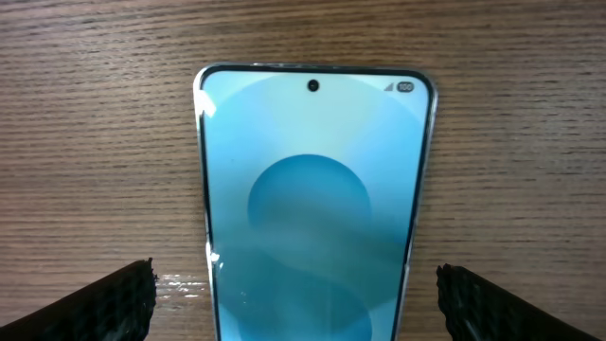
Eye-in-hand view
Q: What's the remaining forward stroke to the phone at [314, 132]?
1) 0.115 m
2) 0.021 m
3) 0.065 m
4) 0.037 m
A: 2) 0.021 m
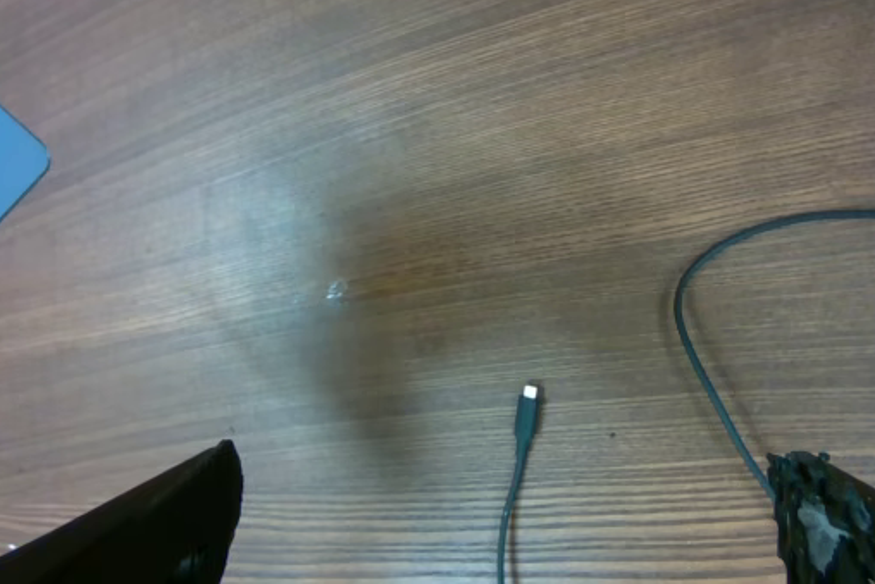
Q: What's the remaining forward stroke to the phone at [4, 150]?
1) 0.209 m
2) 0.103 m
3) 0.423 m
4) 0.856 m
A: 2) 0.103 m
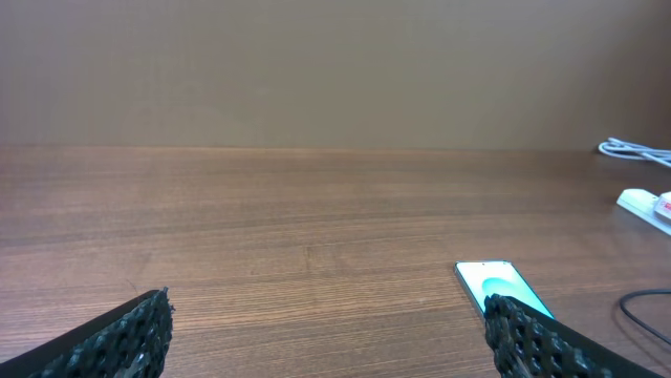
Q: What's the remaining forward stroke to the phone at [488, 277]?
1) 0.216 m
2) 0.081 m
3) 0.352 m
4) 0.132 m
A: 1) 0.216 m
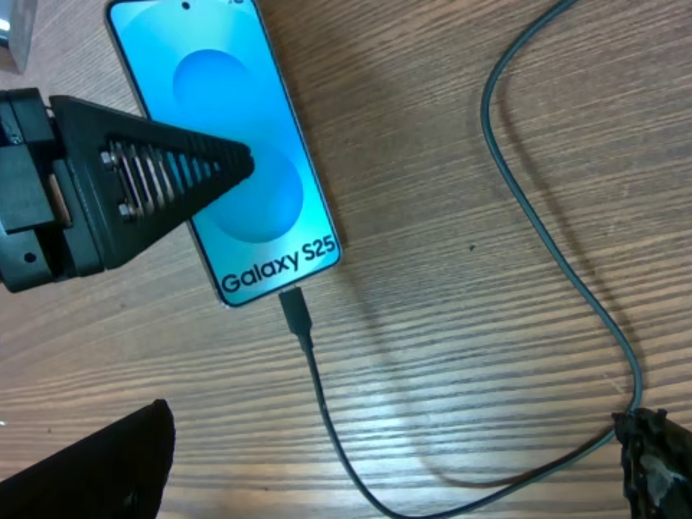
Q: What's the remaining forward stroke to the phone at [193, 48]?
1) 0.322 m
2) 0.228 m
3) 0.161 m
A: 3) 0.161 m
